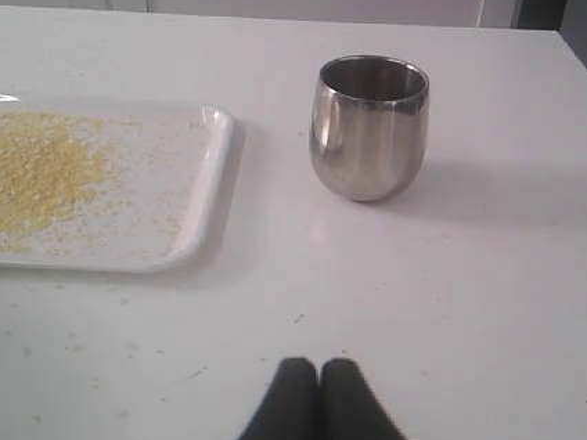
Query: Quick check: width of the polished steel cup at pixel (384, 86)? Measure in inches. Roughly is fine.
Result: 3 inches.
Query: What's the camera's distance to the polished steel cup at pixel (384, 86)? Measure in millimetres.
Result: 453 millimetres.
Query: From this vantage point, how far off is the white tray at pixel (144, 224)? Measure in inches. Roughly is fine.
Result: 17 inches.
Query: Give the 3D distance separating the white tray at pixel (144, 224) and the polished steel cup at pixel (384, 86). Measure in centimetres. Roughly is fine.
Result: 18 centimetres.
